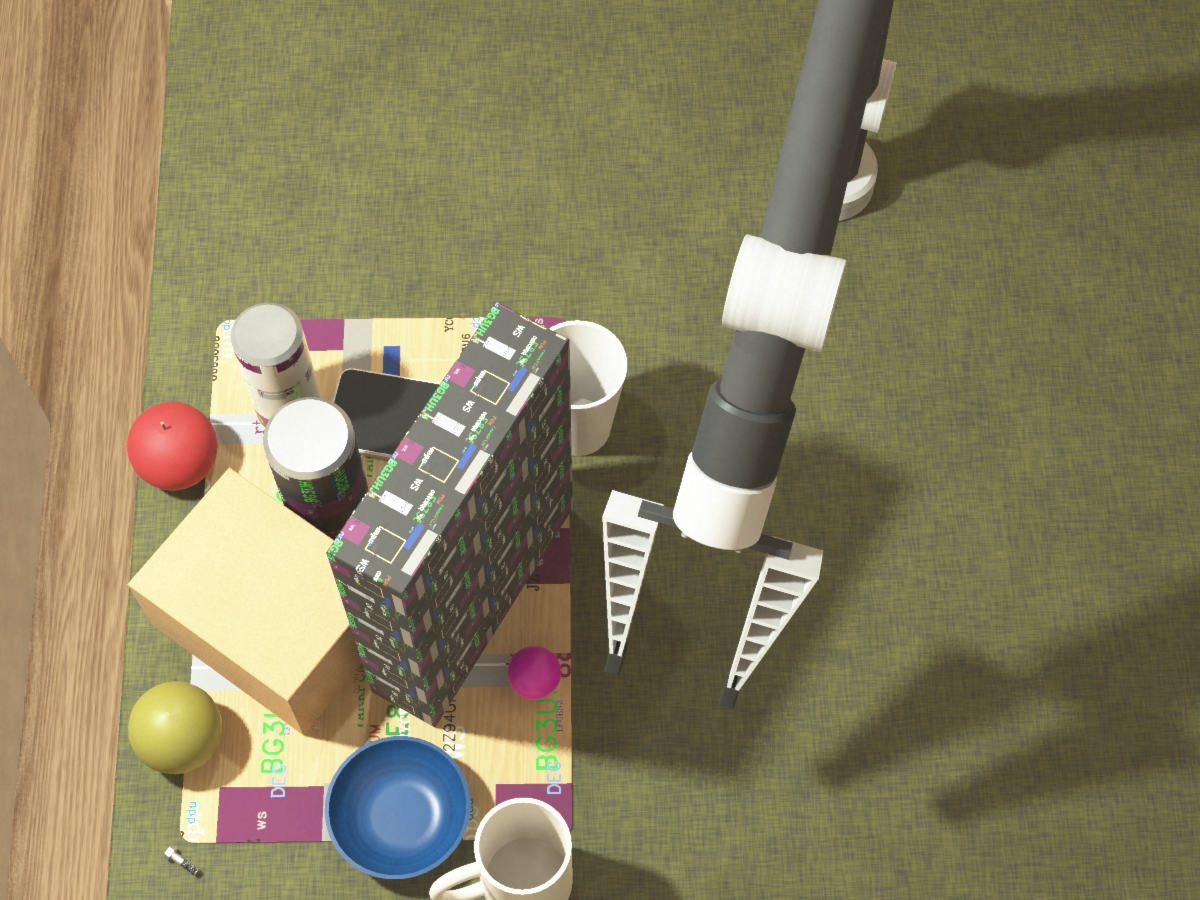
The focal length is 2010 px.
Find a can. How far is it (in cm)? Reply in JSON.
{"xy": [316, 462], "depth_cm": 144.8}
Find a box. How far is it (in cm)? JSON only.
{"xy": [253, 600], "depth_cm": 144.0}
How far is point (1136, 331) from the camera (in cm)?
163.5
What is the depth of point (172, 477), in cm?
152.8
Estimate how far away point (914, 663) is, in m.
1.518
